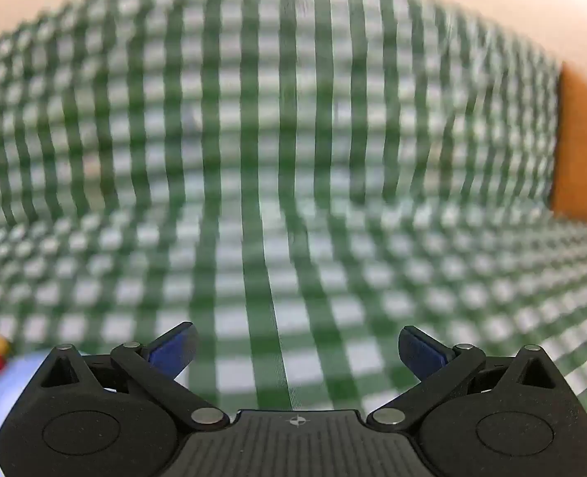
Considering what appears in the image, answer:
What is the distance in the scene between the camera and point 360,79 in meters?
0.269

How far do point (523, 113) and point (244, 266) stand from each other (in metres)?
0.408

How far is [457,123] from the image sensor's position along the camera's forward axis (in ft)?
0.976

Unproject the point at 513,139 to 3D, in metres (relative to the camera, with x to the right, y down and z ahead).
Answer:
(0.286, -0.134, 0.312)

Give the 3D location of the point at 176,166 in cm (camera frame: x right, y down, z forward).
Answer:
(-11.1, -6.9, 27.2)

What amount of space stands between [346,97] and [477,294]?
0.953ft

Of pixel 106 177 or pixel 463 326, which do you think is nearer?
pixel 106 177

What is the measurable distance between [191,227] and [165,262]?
0.049 metres

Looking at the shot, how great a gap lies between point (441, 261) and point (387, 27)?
0.904 ft

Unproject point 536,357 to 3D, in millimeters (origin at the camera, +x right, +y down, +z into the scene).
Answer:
(71, 34, 64)

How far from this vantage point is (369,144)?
28.9 cm

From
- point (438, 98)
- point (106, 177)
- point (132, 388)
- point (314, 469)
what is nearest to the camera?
point (314, 469)

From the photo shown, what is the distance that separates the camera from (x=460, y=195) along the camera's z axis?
0.322 meters

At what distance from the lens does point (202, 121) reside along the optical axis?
0.857ft

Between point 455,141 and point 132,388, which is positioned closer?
point 132,388

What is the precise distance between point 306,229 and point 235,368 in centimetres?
15.1

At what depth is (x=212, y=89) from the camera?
254mm

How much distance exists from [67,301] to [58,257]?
0.184ft

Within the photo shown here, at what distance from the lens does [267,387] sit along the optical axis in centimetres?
25.5

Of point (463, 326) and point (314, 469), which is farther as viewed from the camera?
point (463, 326)

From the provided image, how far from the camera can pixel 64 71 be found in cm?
21.9

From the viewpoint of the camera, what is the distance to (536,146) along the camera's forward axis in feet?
1.046

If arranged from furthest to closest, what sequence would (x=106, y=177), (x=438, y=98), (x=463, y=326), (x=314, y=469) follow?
(x=463, y=326) > (x=438, y=98) > (x=106, y=177) > (x=314, y=469)
